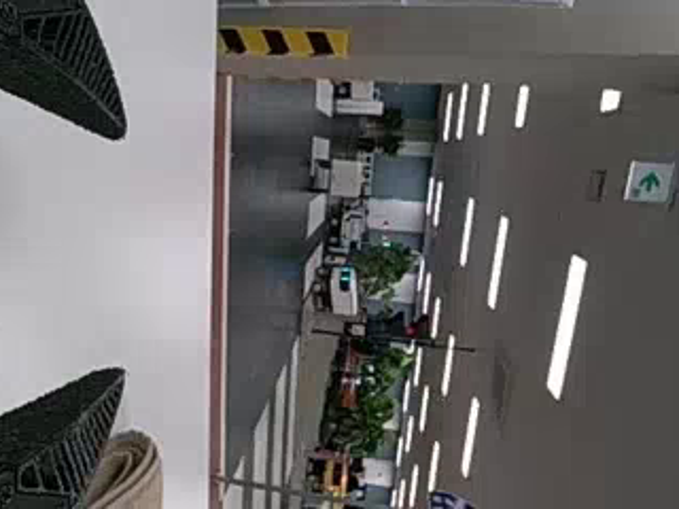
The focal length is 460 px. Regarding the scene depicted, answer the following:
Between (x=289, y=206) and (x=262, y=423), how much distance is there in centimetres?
236.6

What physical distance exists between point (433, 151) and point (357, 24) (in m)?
8.55

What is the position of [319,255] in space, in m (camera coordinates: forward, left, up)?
(8.084, 0.367, -0.018)

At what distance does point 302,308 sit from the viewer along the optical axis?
6794 mm

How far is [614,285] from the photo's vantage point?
3.40 meters

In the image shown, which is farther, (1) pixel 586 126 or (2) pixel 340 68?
(1) pixel 586 126

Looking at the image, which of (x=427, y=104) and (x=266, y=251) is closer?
(x=266, y=251)

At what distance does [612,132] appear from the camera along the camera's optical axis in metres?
3.62

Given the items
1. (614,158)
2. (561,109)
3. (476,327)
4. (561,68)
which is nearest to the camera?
(561,68)

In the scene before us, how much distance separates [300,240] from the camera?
6195 mm

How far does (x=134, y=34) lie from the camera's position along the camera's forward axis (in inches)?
12.89

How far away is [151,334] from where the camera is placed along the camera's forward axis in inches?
15.73

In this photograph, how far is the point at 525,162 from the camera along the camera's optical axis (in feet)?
18.82

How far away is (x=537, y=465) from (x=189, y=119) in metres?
4.96

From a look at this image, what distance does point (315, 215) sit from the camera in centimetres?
734.7

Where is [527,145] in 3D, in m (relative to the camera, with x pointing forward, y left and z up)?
(5.669, -2.247, 1.317)

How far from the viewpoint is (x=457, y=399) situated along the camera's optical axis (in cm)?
807.2

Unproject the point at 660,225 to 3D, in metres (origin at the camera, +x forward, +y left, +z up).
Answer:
(2.914, -1.951, 0.175)

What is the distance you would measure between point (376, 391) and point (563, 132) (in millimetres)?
8512

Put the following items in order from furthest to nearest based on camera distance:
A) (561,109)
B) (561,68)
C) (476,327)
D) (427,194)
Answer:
1. (427,194)
2. (476,327)
3. (561,109)
4. (561,68)

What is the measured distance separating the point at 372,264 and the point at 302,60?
22.211 ft

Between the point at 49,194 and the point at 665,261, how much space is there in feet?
10.91
